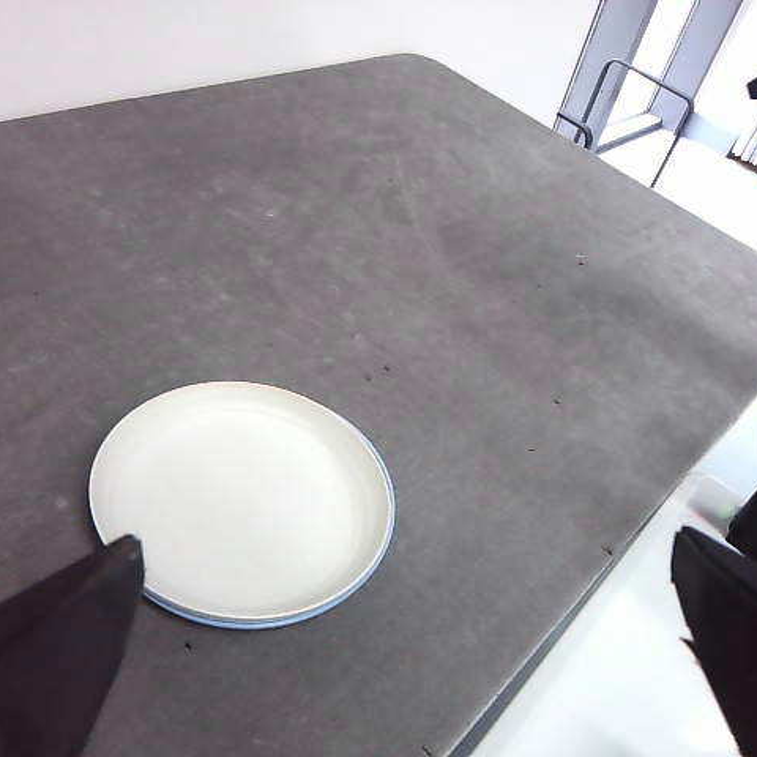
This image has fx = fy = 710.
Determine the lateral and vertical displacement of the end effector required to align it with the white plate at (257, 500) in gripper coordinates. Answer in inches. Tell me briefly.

It's 4.5 in left and 7.7 in down.

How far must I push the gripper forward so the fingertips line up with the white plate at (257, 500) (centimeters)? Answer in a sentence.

Along the tool axis, the white plate at (257, 500) sits beyond the tool tip by 35.5 cm.

